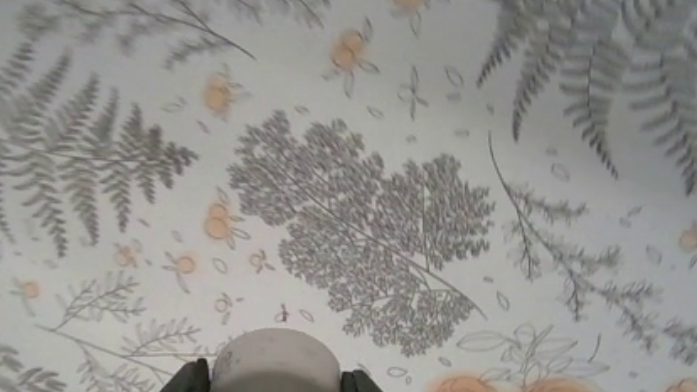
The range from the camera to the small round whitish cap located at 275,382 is 0.13 metres.
